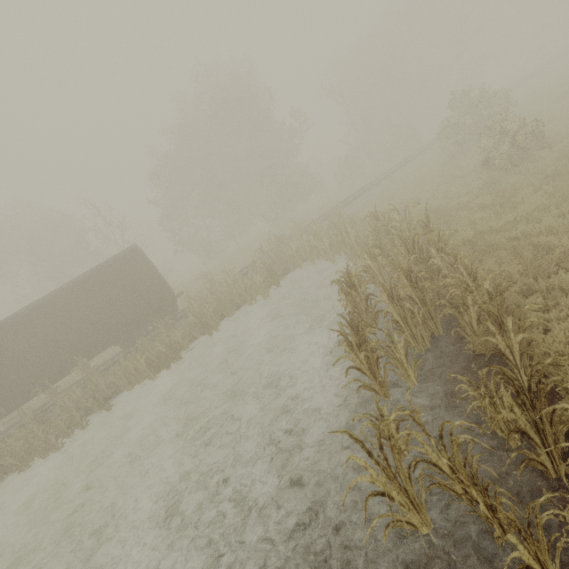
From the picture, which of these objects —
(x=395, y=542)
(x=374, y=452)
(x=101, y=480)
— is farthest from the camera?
(x=101, y=480)

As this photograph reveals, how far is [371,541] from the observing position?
3.76m

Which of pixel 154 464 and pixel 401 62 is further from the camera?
pixel 401 62

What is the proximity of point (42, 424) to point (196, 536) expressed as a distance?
1197 cm

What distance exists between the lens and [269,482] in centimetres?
539

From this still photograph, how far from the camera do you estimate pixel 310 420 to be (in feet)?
20.2

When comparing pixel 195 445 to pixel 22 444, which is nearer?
pixel 195 445

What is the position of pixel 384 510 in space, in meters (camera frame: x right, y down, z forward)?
(1.40, 3.16, 3.97)

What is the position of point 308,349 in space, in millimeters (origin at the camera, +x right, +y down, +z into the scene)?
(711, 1972, 8586)

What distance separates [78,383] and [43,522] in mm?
9362

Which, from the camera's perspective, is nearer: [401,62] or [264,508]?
[264,508]

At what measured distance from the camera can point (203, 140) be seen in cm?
2642

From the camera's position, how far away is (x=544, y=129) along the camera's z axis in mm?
12758

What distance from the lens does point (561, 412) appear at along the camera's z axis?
11.7 ft

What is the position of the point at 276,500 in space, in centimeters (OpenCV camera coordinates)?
(-15, 380, 499)

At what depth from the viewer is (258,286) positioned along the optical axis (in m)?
14.1

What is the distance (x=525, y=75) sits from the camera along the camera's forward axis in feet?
109

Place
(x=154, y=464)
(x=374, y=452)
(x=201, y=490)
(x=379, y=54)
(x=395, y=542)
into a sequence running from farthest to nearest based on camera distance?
(x=379, y=54) > (x=154, y=464) > (x=201, y=490) > (x=374, y=452) > (x=395, y=542)

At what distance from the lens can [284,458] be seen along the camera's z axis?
18.6 ft

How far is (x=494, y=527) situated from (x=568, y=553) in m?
0.65

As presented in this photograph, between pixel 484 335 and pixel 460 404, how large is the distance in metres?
1.22
